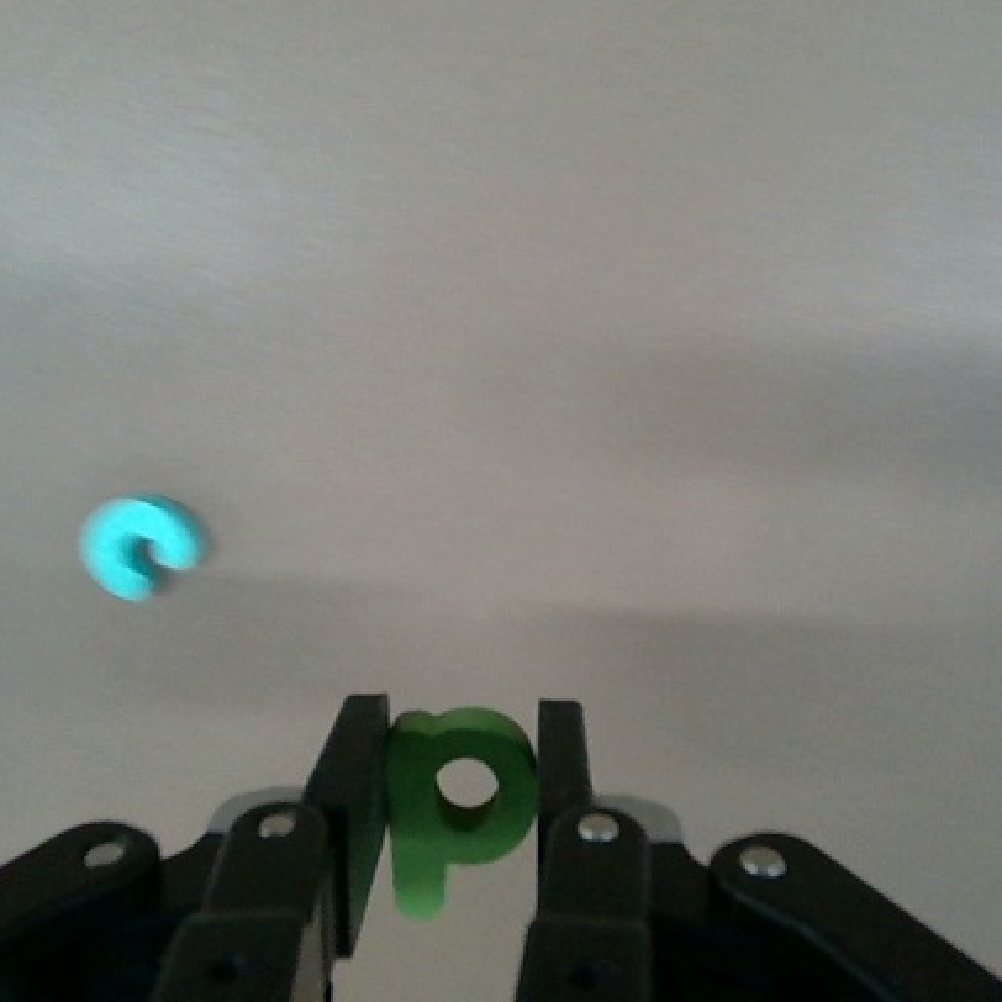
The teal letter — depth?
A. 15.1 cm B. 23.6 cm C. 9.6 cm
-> B.
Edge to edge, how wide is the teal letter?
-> 2.8 cm.
